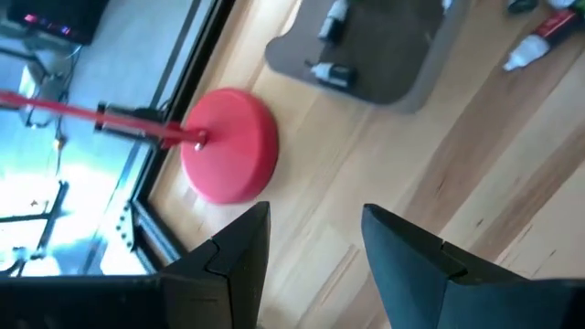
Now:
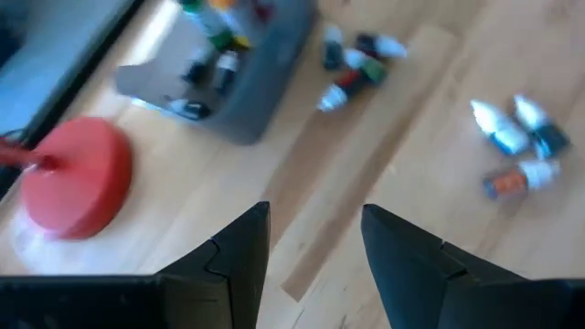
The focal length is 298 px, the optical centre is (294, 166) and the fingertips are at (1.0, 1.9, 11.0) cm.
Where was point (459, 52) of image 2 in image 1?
out of view
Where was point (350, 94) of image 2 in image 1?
[554, 45]
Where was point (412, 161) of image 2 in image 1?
out of view
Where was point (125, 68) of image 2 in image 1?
[273, 42]
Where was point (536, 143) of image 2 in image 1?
out of view
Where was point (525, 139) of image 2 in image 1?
out of view
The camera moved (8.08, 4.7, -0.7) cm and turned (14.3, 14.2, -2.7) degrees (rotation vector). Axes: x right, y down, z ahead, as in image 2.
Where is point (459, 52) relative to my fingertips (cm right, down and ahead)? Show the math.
Same point in image 1: out of view, so can't triangulate
Estimated depth ≈ 26.6 cm
Right of the camera ≈ 14.9 cm
Down from the camera ≈ -10.4 cm
From the fingertips = (right, down, depth) − fingertips = (14.9, -10.4, 26.6) − (1.0, 1.9, 11.0) = (13.9, -12.3, 15.6) cm
Would the fingertips close on that exact spot? no
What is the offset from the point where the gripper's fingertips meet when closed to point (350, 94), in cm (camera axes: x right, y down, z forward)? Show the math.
Same point in image 1: (554, 45)
Lens distortion: small
Without the rotation = (554, 45) rotated by (-14.3, -14.2, 2.7) degrees = (438, 145)
Shift in x = 438 − 350 = 88 px
Pixels from centre = 438 − 294 = 144 px
Depth = (focal length × move right − pixels from centre × move ahead) / shift = (298 × 8.08 − 144 × (-0.7)) / 88 = (2407.84 − (-100.8)) / 88 = 2508.64 / 88 = 28.5 cm
Right of the camera = (x − centre x) × depth / focal length = (350 − 294) × 28.5 / 298 = 5.4 cm
Down from the camera = (y − centre y) × depth / focal length = (94 − 166) × 28.5 / 298 = -6.9 cm
From the fingertips = (right, down, depth) − fingertips = (5.4, -6.9, 28.5) − (1.0, 1.9, 11.0) = (4.4, -8.8, 17.5) cm
Would the fingertips close on that exact spot? no
